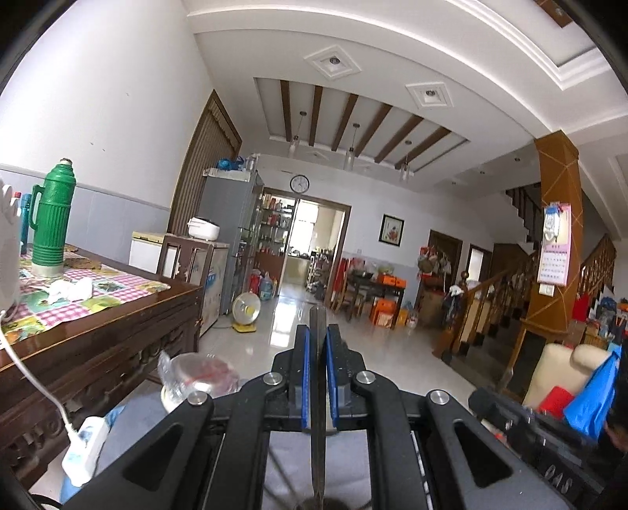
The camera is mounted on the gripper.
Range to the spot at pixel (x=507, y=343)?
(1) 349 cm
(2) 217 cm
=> (2) 217 cm
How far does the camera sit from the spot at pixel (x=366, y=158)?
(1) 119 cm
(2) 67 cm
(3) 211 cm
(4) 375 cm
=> (4) 375 cm
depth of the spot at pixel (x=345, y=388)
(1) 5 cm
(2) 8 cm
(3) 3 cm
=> (2) 8 cm
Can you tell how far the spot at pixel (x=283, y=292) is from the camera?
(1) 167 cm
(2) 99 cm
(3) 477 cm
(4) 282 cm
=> (3) 477 cm
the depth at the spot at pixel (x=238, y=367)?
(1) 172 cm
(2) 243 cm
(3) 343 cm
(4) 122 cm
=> (1) 172 cm
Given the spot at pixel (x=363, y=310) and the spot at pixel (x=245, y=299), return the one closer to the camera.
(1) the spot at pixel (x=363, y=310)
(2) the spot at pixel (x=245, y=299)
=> (2) the spot at pixel (x=245, y=299)
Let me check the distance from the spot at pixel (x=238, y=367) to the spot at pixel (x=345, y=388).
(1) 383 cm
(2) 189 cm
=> (2) 189 cm
